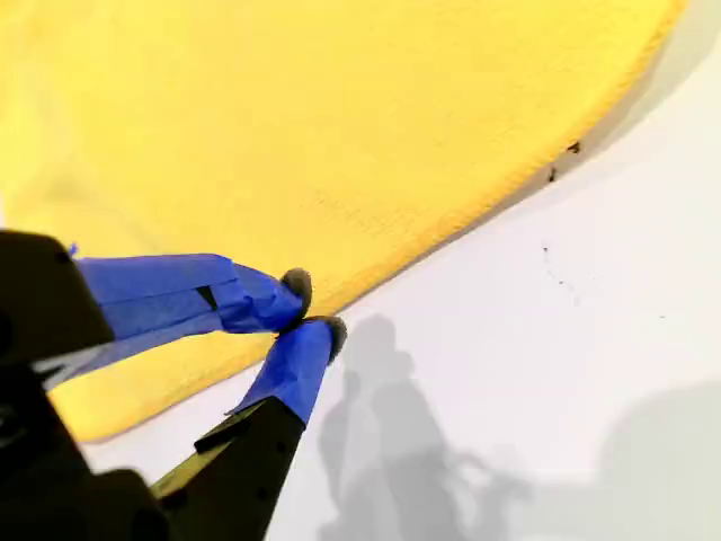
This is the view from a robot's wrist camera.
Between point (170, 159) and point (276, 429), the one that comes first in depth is point (276, 429).
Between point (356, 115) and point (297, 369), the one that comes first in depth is point (297, 369).
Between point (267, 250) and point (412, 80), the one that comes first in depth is point (412, 80).
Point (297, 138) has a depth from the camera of 19.4 centimetres.
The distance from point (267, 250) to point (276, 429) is 11.2 centimetres.
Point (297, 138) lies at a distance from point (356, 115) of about 2.6 centimetres.
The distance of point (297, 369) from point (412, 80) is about 10.9 centimetres.
